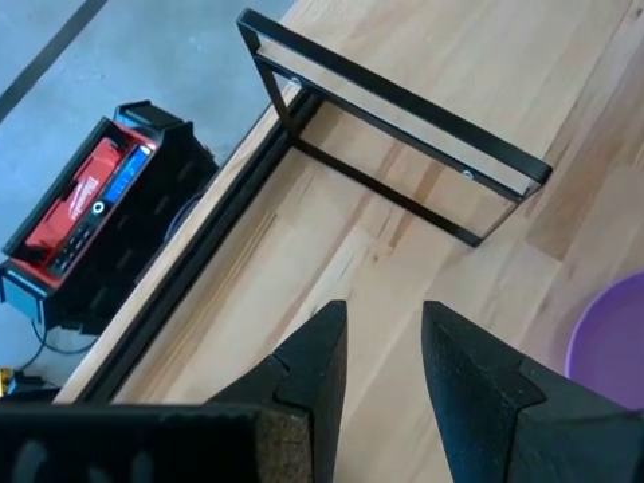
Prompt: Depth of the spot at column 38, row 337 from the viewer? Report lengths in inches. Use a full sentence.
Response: The camera is separated from the spot at column 38, row 337 by 51.6 in.

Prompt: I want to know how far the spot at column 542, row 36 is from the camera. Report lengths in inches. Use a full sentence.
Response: The spot at column 542, row 36 sits 10.8 in from the camera.

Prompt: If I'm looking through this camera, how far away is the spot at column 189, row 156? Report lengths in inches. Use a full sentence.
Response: Seen from the camera, the spot at column 189, row 156 lies at a depth of 42.0 in.

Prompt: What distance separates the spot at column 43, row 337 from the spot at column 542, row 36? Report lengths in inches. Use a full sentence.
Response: The spot at column 43, row 337 and the spot at column 542, row 36 are 57.9 in apart.

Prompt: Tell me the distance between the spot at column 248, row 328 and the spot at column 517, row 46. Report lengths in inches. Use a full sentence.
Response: The distance from the spot at column 248, row 328 to the spot at column 517, row 46 is 12.0 in.

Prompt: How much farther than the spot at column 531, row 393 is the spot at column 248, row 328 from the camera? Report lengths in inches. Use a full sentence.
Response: From the camera, the spot at column 248, row 328 is more distant than the spot at column 531, row 393 by 13.1 in.

